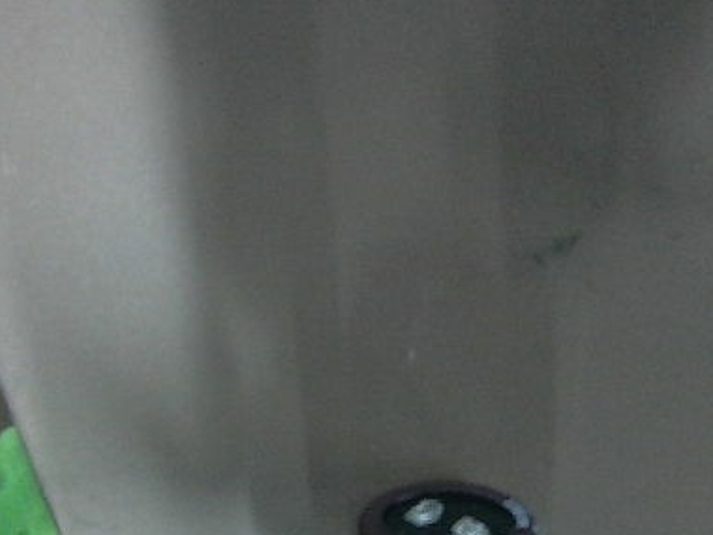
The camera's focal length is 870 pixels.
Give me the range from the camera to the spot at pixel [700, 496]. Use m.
0.156
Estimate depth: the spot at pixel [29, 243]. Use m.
0.150
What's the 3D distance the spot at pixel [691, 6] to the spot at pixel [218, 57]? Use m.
0.076
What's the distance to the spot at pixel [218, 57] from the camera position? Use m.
0.143
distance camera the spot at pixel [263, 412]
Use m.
0.155
